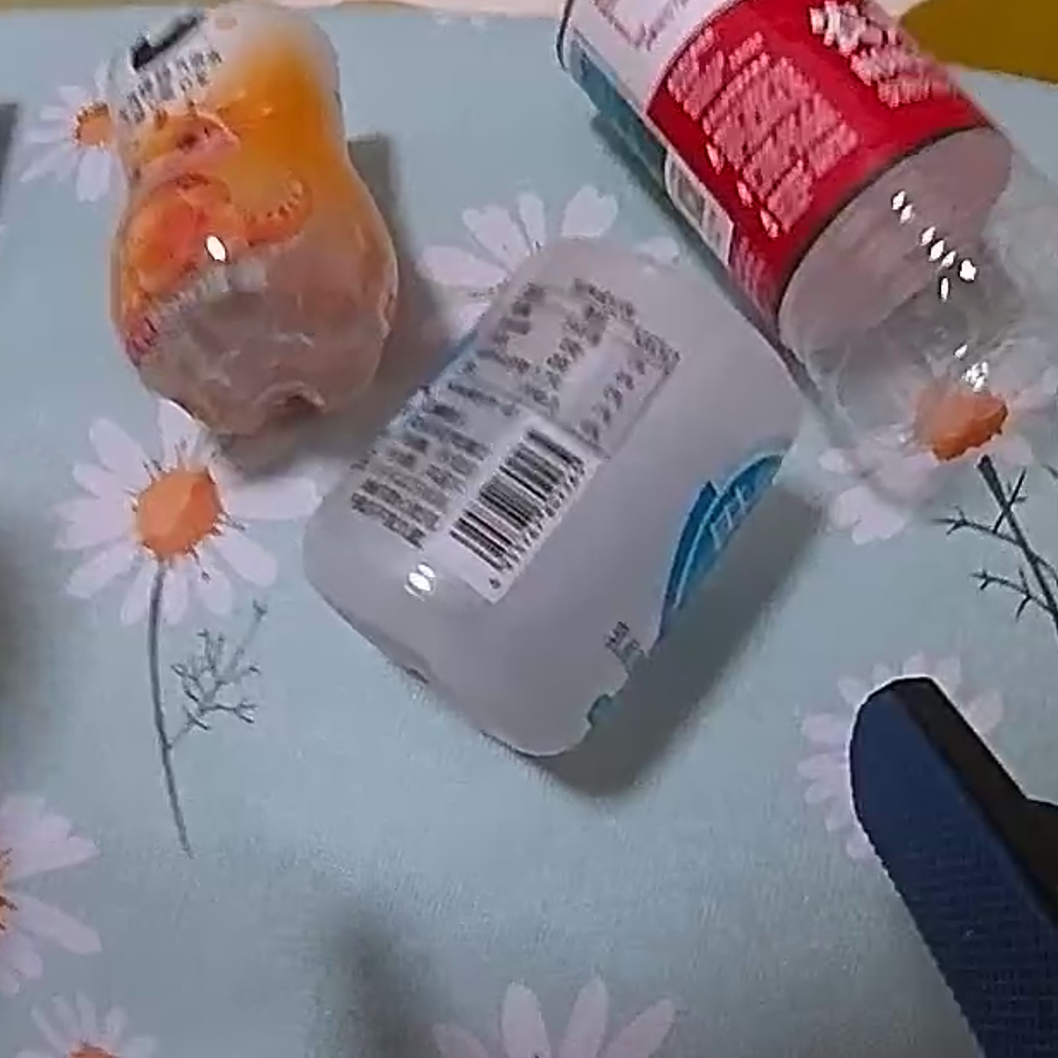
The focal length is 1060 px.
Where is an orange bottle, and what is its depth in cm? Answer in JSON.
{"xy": [248, 255], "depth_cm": 19.4}
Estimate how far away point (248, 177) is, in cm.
20.2
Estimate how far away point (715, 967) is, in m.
0.169
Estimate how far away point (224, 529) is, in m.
0.232
